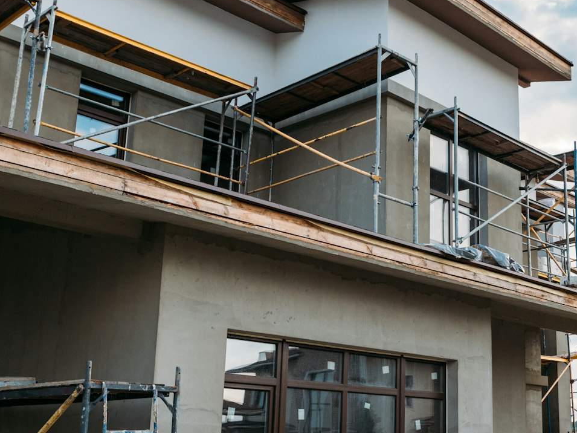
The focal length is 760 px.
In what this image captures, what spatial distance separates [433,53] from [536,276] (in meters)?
5.32

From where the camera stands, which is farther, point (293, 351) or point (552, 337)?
point (552, 337)

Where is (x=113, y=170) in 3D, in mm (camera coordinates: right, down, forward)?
(-1403, -374, 6505)

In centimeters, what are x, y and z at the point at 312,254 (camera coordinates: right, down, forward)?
(27, 40, 813)

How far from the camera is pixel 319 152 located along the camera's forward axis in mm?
12022

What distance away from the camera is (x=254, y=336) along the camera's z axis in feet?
26.4

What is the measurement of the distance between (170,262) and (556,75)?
11.6m

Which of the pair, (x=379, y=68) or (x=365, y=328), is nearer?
(x=365, y=328)

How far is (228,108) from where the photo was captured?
43.0ft

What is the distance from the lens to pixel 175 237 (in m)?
7.48

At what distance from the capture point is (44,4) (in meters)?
10.9

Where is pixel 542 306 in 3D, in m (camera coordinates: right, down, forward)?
(3.63, 1.28, 10.38)

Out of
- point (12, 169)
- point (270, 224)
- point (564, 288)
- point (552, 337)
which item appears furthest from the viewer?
point (552, 337)

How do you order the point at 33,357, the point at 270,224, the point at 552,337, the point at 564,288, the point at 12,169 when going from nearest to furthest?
the point at 12,169, the point at 270,224, the point at 33,357, the point at 564,288, the point at 552,337

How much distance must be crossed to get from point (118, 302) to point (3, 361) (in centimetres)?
249

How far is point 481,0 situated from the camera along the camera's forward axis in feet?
45.4

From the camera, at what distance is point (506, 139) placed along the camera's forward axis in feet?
43.8

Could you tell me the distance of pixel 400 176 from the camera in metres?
12.4

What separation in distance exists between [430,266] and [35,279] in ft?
15.0

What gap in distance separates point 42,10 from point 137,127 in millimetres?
2100

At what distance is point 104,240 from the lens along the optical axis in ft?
26.6

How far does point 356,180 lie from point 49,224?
6.09 meters

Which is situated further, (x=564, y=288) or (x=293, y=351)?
(x=564, y=288)
